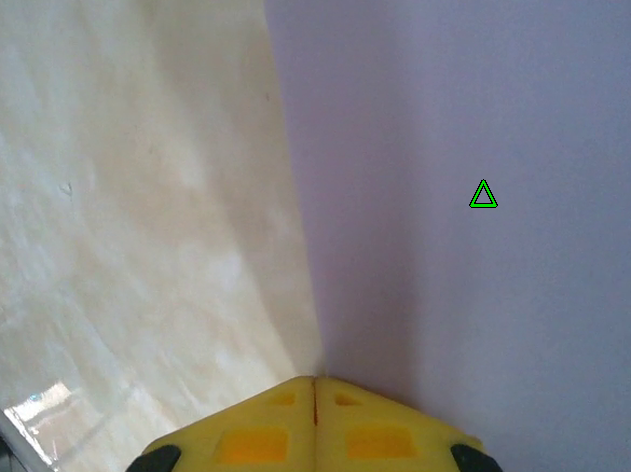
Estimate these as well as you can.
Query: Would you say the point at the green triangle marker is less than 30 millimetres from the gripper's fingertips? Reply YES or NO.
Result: NO
